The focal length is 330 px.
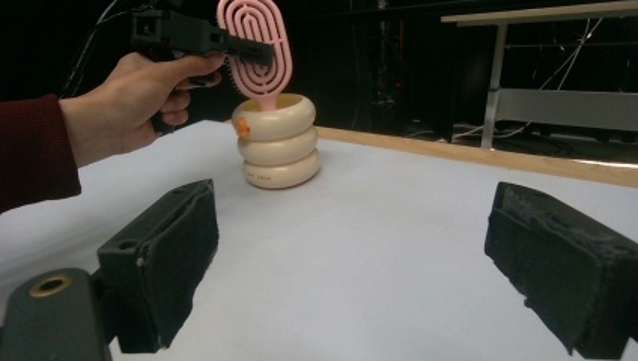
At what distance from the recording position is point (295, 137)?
0.385 m

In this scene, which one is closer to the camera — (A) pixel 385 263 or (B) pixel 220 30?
(A) pixel 385 263

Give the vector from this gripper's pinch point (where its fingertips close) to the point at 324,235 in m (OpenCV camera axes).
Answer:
(-0.003, 0.047, 0.205)

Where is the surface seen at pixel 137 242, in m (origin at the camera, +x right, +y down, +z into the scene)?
(-0.035, 0.012, 0.063)

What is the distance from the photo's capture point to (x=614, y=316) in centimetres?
6.2

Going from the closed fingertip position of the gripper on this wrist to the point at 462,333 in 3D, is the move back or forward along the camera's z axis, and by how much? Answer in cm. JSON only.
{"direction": "forward", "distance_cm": 9.9}

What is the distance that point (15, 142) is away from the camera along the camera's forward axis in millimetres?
241

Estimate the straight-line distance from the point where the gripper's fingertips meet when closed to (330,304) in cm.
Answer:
15.7

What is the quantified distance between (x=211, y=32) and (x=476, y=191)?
1.040ft

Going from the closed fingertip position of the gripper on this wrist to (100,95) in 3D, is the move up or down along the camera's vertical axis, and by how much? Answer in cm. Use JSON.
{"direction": "up", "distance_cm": 7.9}

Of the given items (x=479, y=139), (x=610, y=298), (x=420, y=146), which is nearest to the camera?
(x=610, y=298)

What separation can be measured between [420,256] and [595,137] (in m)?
2.082

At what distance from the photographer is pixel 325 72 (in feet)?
5.224

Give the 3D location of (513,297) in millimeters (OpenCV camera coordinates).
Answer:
(139, 84, 232)

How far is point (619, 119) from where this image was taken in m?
1.315

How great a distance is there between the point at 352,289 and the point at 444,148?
336mm

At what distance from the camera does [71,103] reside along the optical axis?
0.880 feet

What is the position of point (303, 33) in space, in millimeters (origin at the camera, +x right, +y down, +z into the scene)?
(-69, -662, 1476)

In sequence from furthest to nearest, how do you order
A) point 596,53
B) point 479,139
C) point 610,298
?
1. point 479,139
2. point 596,53
3. point 610,298

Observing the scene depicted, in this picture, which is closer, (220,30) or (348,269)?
(348,269)

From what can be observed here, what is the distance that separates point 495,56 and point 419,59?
0.575 metres

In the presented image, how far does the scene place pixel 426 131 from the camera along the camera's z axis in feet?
6.897

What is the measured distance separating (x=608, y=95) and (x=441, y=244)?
1.496 metres

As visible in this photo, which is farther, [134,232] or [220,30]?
[220,30]

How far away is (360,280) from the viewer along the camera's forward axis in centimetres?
26.2

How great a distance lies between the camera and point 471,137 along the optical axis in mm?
1902

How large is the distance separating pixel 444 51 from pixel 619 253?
190.0 cm
